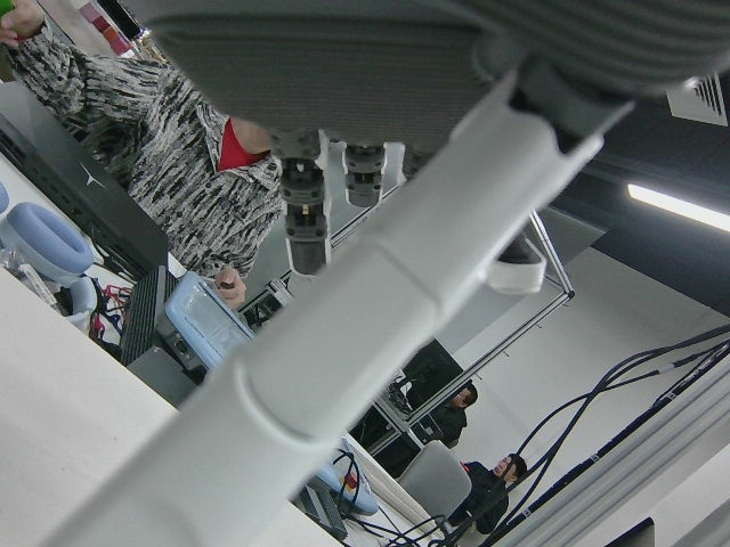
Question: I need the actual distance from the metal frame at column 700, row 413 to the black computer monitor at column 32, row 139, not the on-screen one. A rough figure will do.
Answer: Somewhere around 38 inches.

